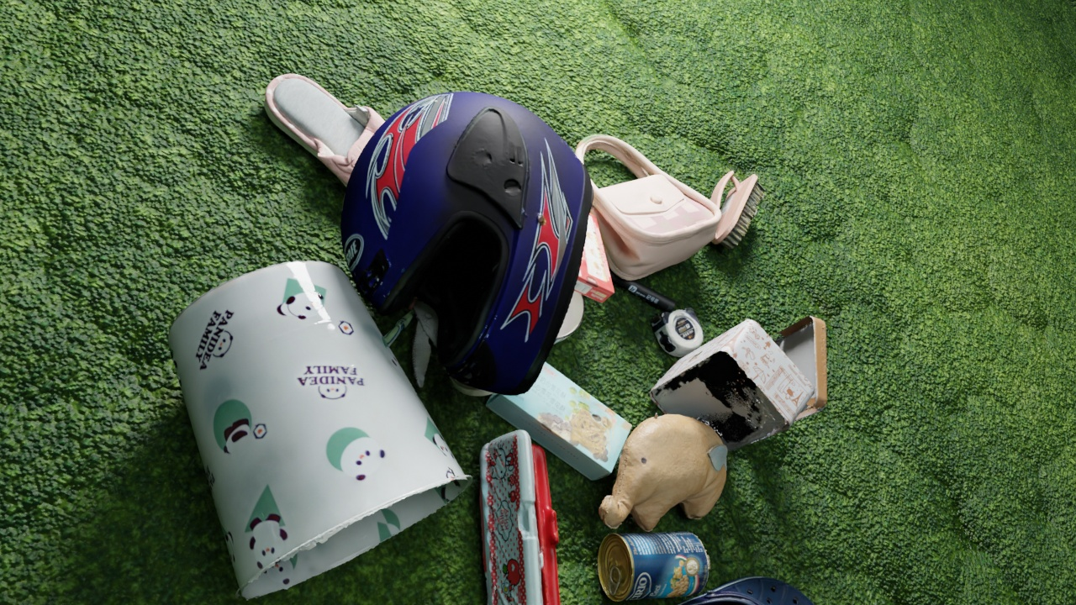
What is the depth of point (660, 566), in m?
0.876
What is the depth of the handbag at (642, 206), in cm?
114.5
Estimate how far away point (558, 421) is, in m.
0.928
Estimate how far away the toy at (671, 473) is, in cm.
94.4
